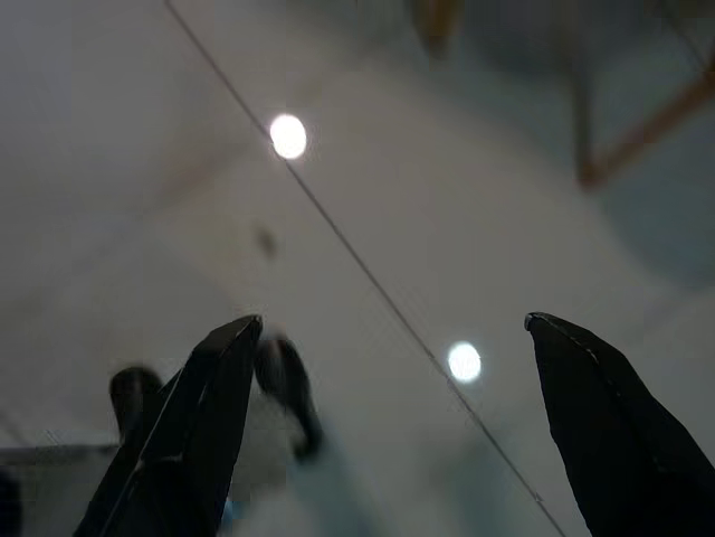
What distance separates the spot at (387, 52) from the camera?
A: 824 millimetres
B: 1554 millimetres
A
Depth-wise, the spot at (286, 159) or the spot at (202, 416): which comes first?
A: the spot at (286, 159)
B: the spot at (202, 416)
B
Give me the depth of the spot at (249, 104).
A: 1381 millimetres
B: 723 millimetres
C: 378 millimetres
B
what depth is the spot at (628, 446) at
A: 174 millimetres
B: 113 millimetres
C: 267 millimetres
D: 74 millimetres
D
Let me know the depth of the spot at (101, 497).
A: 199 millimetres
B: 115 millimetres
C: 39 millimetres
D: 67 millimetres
D
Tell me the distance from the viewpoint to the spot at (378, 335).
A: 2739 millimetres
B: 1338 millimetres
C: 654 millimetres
C
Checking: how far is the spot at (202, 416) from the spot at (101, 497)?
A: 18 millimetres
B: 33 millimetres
A
